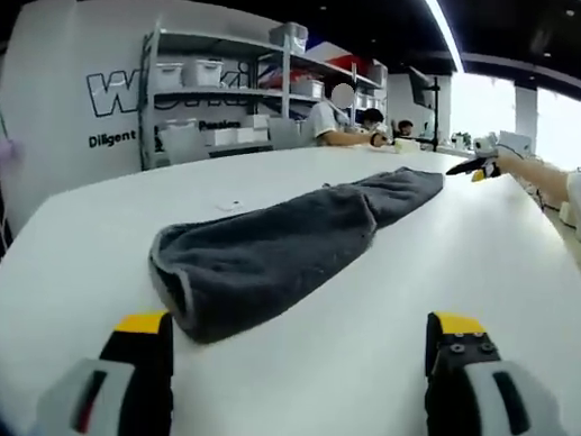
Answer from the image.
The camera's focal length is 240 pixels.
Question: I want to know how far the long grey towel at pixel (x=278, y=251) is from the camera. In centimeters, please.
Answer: About 23.0 centimeters.

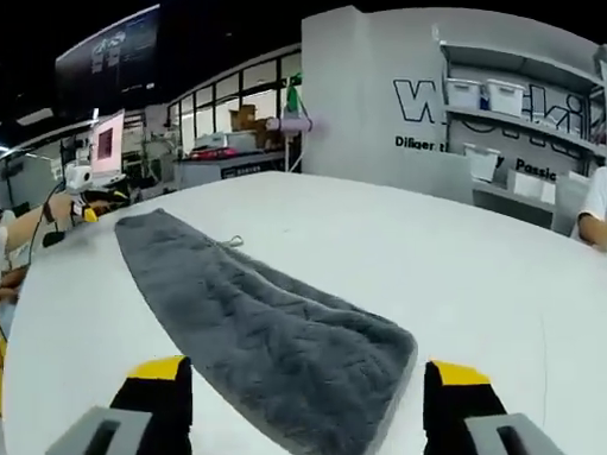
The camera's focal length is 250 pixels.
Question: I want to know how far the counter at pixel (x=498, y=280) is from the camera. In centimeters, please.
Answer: About 32.0 centimeters.

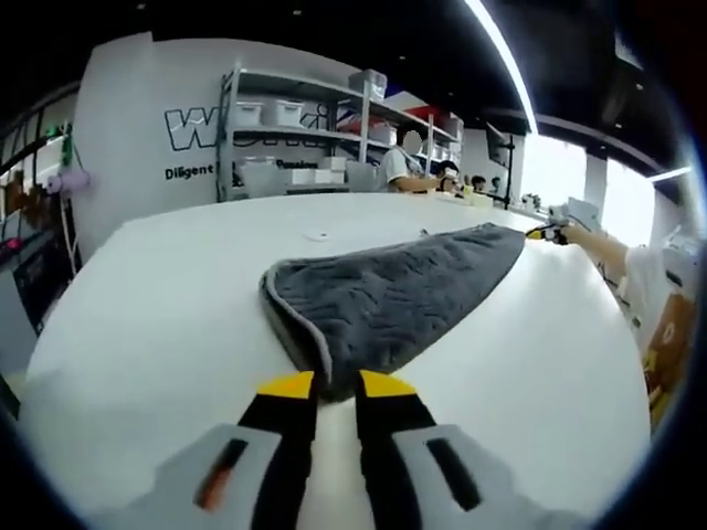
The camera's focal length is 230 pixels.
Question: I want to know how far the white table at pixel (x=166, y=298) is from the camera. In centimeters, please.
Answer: About 20.3 centimeters.

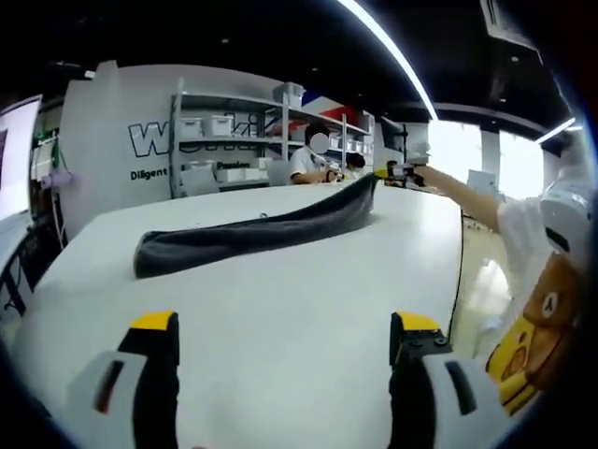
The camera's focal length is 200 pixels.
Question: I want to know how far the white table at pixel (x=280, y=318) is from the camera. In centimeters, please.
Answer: About 21.0 centimeters.

